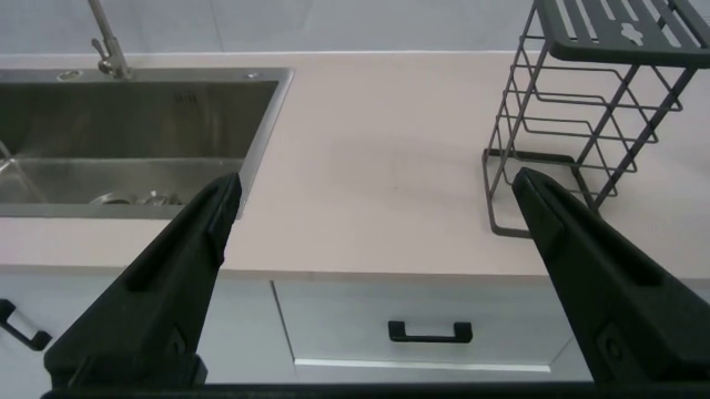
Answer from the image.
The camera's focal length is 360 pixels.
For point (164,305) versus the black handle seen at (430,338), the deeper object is the black handle seen at (430,338).
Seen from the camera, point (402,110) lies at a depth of 57.7 centimetres.
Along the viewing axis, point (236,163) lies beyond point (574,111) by 16.6 centimetres.
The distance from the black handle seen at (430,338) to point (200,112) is 58.0 centimetres.
